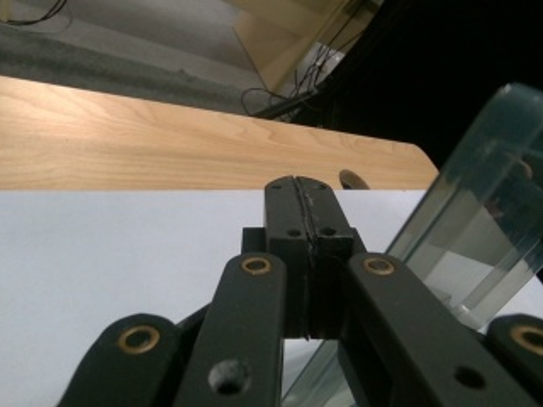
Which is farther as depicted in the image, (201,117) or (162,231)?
(201,117)

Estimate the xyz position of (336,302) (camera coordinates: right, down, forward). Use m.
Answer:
(0.015, 0.023, 0.085)

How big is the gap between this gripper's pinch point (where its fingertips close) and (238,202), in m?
0.141

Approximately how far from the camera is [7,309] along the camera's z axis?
138 millimetres

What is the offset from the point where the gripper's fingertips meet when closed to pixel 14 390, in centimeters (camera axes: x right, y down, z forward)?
(-9.6, 6.5, 1.4)

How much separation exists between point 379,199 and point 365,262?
0.310 m

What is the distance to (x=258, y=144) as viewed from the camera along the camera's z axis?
0.345m

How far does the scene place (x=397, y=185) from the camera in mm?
465

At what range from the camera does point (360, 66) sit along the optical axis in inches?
54.44

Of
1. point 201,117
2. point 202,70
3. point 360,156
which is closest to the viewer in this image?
point 201,117

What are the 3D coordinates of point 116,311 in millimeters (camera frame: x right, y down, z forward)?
(-70, 48, 162)

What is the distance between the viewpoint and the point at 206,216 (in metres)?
0.226

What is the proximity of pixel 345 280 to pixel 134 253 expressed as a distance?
0.452 feet

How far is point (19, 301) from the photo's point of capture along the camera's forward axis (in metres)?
0.142

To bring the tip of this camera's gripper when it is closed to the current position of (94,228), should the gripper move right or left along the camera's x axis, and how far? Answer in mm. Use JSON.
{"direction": "left", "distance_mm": 93}

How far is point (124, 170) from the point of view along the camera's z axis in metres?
0.238

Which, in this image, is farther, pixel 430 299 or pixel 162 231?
pixel 162 231

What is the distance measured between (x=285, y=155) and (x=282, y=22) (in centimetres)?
139.7

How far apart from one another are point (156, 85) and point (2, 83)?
1332mm

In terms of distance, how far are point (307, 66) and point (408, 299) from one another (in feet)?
6.279

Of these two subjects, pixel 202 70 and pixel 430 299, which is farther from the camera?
pixel 202 70

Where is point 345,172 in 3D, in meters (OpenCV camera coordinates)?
(0.081, -0.035, 0.410)

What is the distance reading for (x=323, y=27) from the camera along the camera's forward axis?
1.631 m

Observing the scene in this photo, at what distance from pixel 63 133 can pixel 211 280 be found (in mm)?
133

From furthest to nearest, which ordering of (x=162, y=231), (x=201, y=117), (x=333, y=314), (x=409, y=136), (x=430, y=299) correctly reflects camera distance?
(x=409, y=136) > (x=201, y=117) > (x=162, y=231) > (x=333, y=314) > (x=430, y=299)

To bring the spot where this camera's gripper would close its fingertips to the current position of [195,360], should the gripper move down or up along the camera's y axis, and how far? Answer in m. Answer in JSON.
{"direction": "down", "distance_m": 0.020}

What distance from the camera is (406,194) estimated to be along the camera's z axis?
41.6 centimetres
